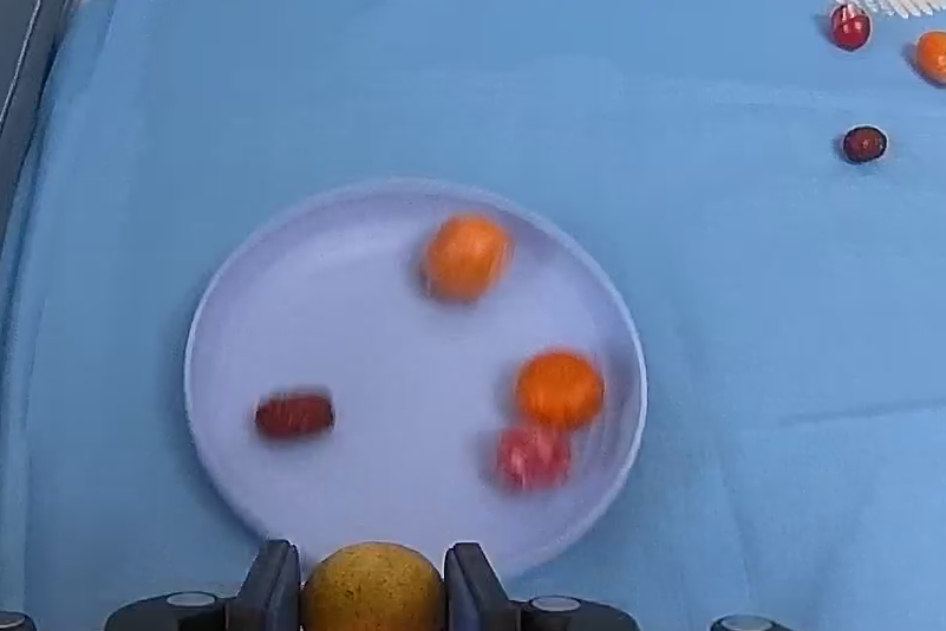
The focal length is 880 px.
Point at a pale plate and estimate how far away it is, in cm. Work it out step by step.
Pixel: (284, 317)
Endpoints: (186, 355), (648, 390)
Size in the image = √((648 - 186)² + (390 - 355)²) = 463 px
Physical size ≈ 20.2 cm
Depth = focal length · physical size / size in the image = 880 · 20.2 / 463 = 38.4 cm
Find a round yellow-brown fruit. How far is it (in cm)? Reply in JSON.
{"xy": [373, 609], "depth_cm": 13.3}
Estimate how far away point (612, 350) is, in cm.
38.8
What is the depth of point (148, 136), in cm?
47.1
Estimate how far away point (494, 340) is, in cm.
40.1
